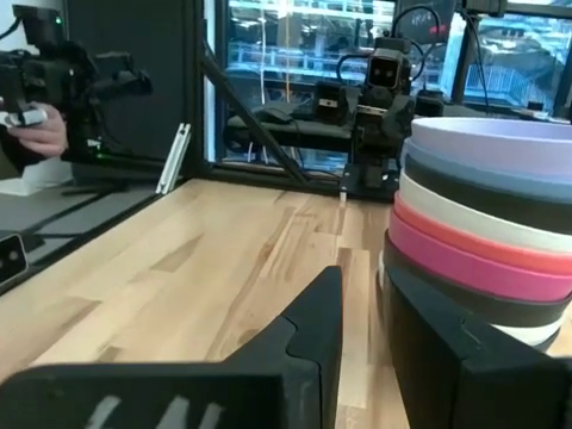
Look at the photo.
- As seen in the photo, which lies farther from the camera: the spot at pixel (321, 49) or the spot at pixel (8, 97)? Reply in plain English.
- The spot at pixel (321, 49), it's more distant.
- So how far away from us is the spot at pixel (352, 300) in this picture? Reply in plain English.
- It's about 42.5 cm away.
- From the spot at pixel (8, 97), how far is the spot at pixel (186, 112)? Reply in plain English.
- Straight line: 27.4 cm.
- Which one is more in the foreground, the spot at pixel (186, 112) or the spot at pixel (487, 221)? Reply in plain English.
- Going with the spot at pixel (487, 221).
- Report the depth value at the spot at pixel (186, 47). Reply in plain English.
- It's about 72.2 cm away.
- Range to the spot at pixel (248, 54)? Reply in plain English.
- Estimated at 369.5 cm.
